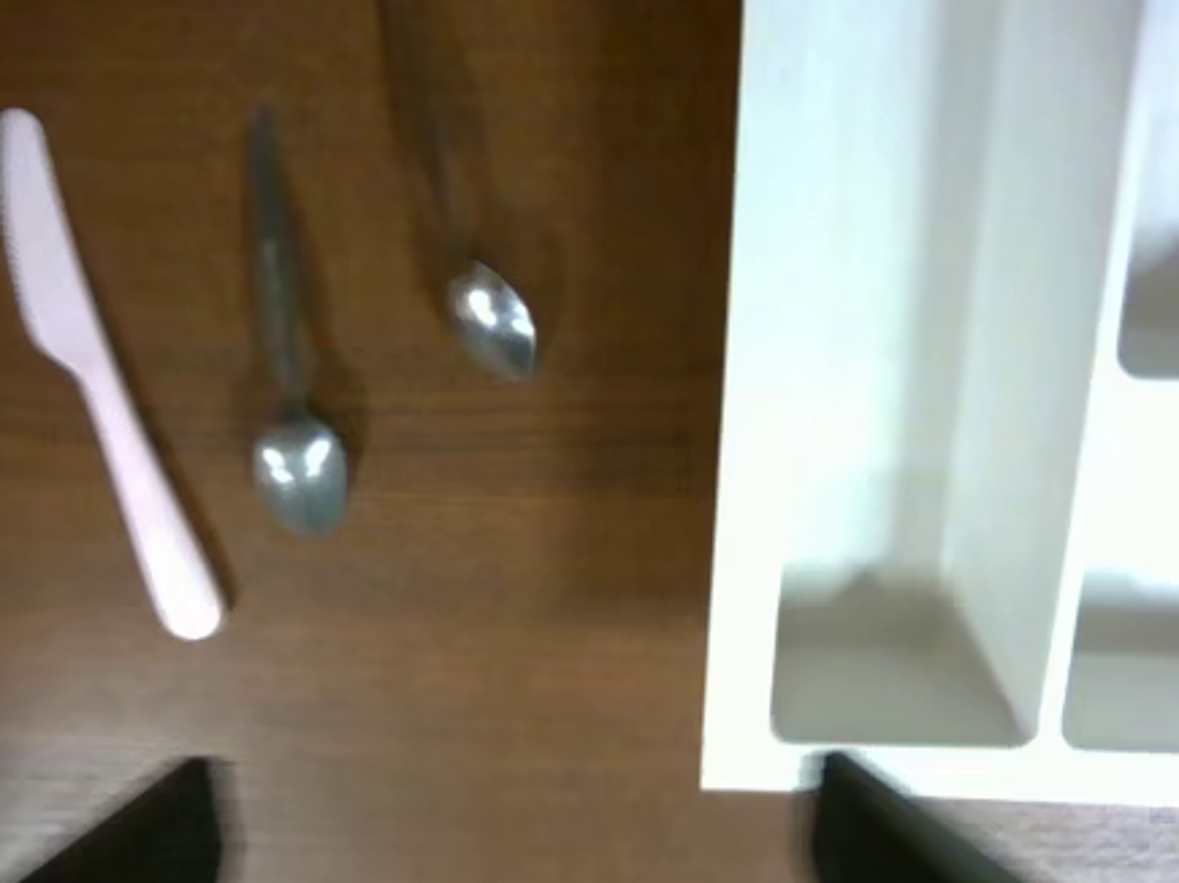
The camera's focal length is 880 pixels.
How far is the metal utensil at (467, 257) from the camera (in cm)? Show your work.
Actual size ≈ 10.1 cm
Edges: (388, 56), (514, 376)
Size in pixels = √((514 - 388)² + (376 - 56)²) = 344 px
Distance = focal length · actual size / size in pixels = 880 · 10.1 / 344 = 25.8 cm
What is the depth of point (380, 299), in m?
0.273
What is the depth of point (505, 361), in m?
0.273
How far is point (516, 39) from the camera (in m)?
0.255
